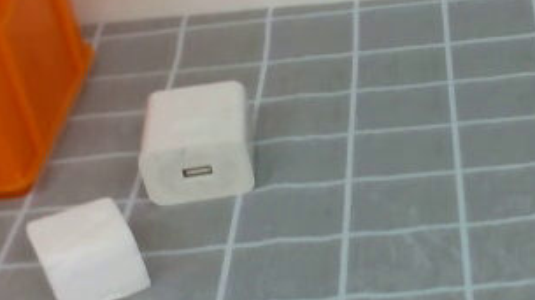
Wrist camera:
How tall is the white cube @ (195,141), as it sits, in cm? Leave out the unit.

2.9

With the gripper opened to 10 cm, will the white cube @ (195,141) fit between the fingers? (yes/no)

Yes.

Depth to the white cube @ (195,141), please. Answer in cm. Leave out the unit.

47.3

